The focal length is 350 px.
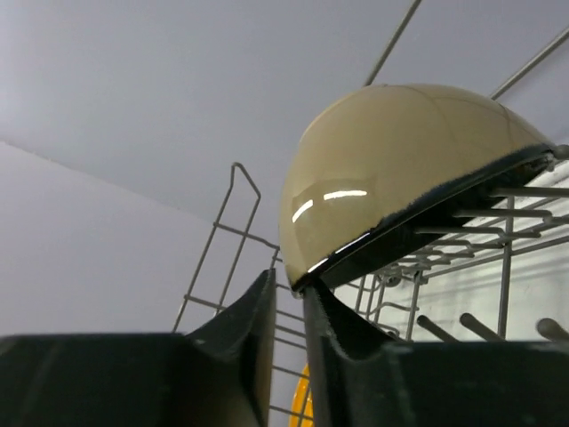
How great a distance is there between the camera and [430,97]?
0.360ft

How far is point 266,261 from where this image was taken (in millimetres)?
768

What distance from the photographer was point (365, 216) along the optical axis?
9.9 centimetres

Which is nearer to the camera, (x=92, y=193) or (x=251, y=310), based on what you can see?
(x=251, y=310)

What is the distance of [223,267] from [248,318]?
693 millimetres

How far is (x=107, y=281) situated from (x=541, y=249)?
28.56 inches

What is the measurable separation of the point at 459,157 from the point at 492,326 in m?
0.209

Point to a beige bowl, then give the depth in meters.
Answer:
(391,170), 0.099 meters

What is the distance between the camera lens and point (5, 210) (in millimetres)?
704

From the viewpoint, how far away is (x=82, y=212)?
728 mm

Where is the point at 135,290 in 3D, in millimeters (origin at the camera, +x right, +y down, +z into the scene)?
(-318, 145, 709)

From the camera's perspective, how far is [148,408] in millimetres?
29

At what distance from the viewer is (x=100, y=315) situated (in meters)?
0.684

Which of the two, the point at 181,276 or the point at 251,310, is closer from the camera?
the point at 251,310

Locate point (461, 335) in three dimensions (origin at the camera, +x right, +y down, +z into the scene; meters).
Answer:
(0.138, 0.094, 0.281)

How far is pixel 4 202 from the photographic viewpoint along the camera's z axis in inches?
27.87

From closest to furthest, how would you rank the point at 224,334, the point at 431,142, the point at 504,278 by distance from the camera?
1. the point at 224,334
2. the point at 431,142
3. the point at 504,278

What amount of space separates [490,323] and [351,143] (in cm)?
22.0
